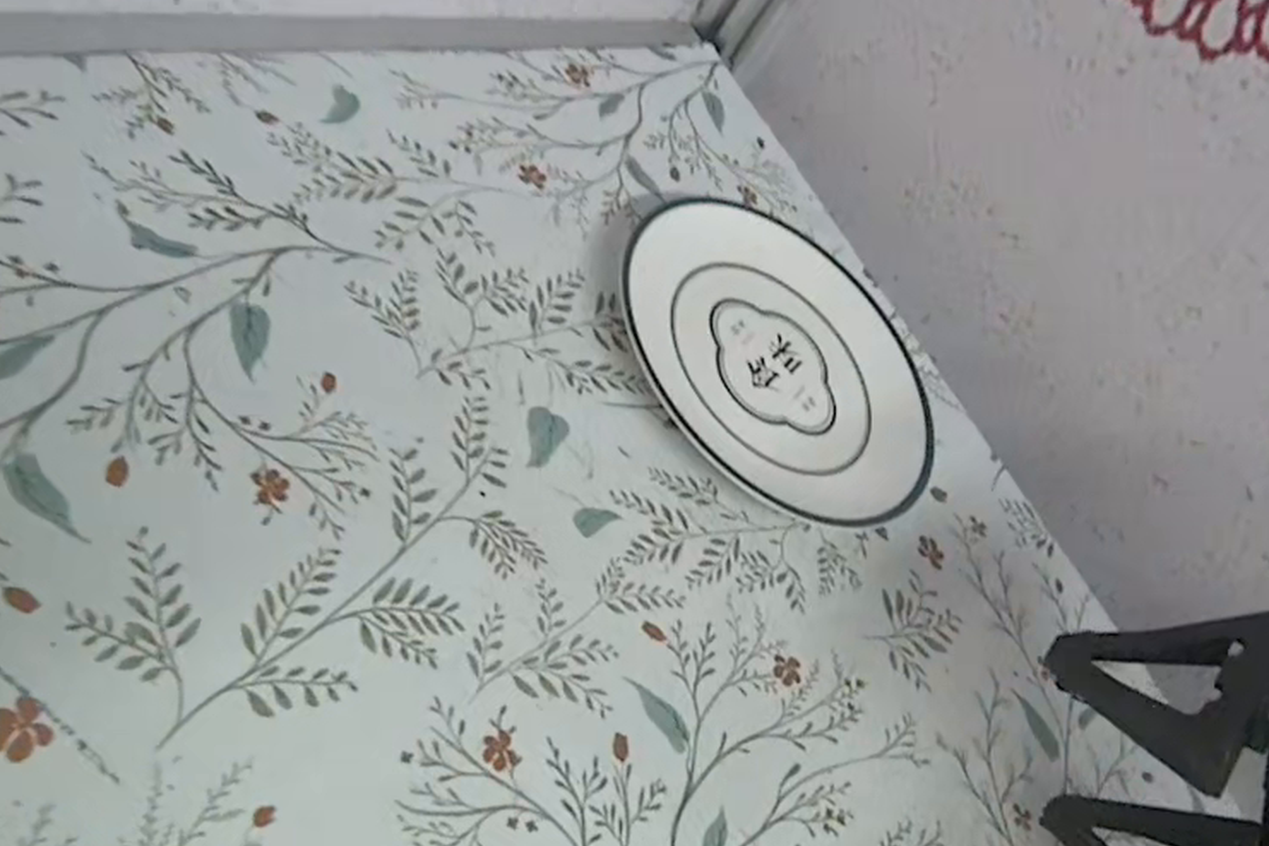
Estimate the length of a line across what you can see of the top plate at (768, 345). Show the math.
Real size: about 18.2 cm
Edges: (639, 225), (913, 498)
Size in pixels = sqrt((913 - 639)^2 + (498 - 225)^2) = 387 px
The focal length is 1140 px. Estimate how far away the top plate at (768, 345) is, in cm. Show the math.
Distance from the camera = focal length * real size / size in pixels = 1140 * 18.2 / 387 = 53.6 cm
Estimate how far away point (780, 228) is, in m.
0.600
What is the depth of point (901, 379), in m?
0.606
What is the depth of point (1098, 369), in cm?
66.4
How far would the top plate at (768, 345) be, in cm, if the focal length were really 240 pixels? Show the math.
Distance from the camera = focal length * real size / size in pixels = 240 * 18.2 / 387 = 11.3 cm
